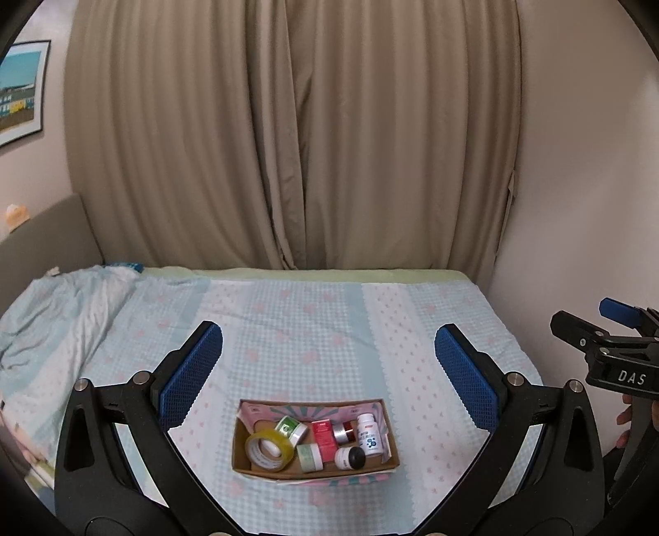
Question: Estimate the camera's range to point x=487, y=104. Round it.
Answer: 0.74 metres

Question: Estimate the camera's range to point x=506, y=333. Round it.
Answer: 0.73 metres

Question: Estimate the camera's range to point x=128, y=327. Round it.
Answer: 0.68 metres

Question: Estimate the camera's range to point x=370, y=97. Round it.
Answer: 0.76 metres

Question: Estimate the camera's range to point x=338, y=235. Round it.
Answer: 1.07 metres

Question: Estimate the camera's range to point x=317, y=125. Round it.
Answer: 0.83 metres

